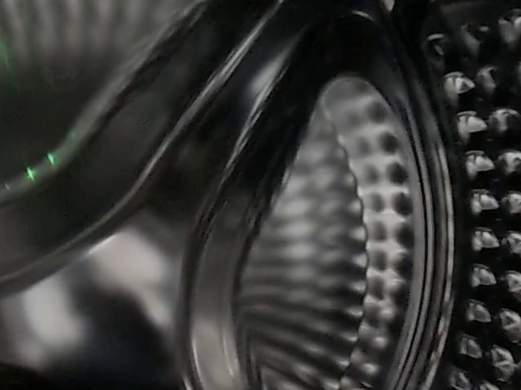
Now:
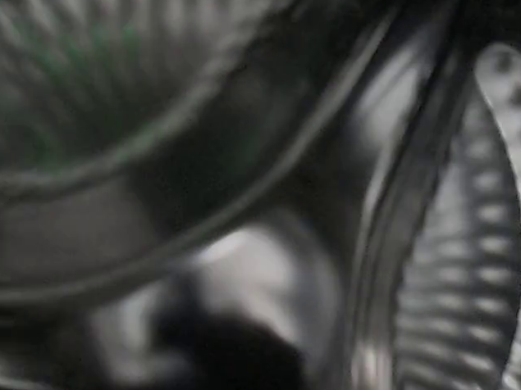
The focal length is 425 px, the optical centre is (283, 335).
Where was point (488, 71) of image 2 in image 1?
[343, 94]
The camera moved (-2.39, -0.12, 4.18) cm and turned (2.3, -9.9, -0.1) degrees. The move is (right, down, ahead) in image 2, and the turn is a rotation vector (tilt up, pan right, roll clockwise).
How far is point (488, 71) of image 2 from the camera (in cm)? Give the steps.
Same point in image 1: (343, 94)
Lens distortion: too large to triangulate
Depth by eye ≈ 19.0 cm
